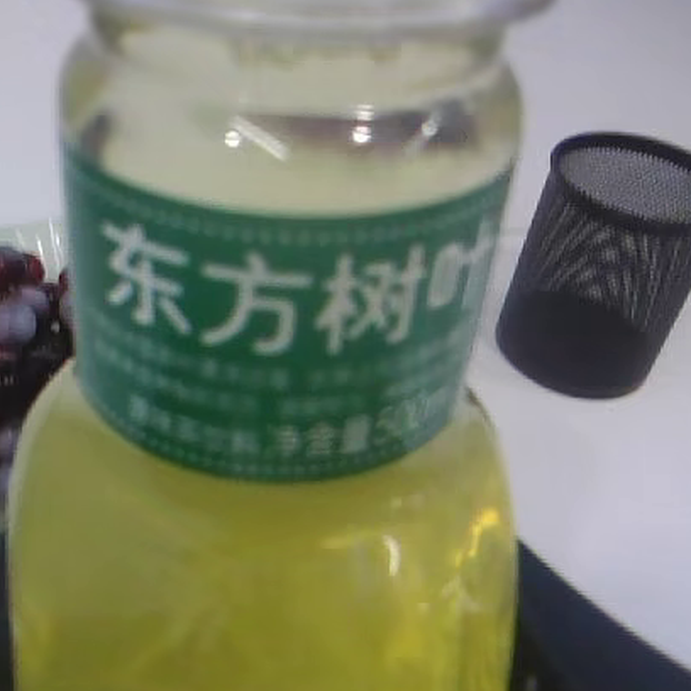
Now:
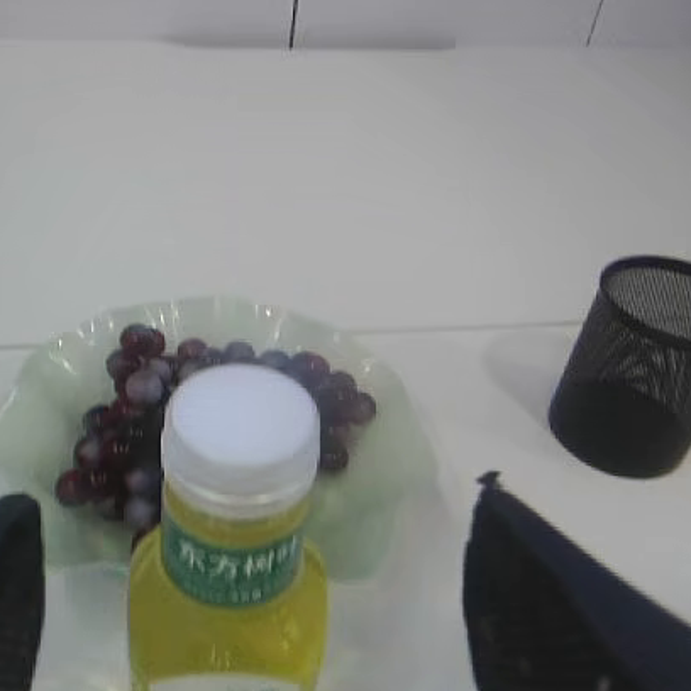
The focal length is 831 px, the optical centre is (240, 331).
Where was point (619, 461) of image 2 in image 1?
[577, 380]
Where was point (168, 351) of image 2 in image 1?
[47, 280]
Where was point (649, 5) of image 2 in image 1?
out of view
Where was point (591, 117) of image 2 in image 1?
[517, 28]
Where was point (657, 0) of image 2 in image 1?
out of view
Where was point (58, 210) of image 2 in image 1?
out of view
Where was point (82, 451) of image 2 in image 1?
out of view
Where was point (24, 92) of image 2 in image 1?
out of view
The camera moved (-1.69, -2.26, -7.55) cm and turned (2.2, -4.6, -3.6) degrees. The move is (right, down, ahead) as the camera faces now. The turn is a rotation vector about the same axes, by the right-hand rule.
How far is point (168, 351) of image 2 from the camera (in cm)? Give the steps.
In image 1: (47, 280)
Lens distortion: small
Corrected for the turn = (47, 280) rotated by (-2.2, 4.6, 3.6) degrees = (119, 303)
Parallax in x = 119 - 168 = -49 px
Pixels from centre = 119 - 240 = -121 px
Depth = (focal length * move right - pixels from centre * move ahead) / parallax = (831 * (-1.69) - (-121) * (-7.55)) / (-49) = (-1404.39 - 913.55) / (-49) = -2317.94 / (-49) = 47.3 cm
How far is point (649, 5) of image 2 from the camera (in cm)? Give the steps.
In image 1: out of view, so can't triangulate
Depth ≈ 105.0 cm
